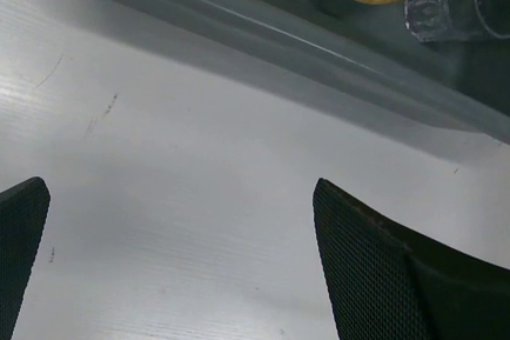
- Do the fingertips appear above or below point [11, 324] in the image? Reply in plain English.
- In the image, the fingertips are above point [11, 324].
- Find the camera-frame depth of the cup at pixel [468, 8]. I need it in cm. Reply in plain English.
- Close to 43.7 cm.
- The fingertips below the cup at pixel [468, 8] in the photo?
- Yes.
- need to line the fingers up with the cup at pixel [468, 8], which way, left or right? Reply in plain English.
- Right, that's it.
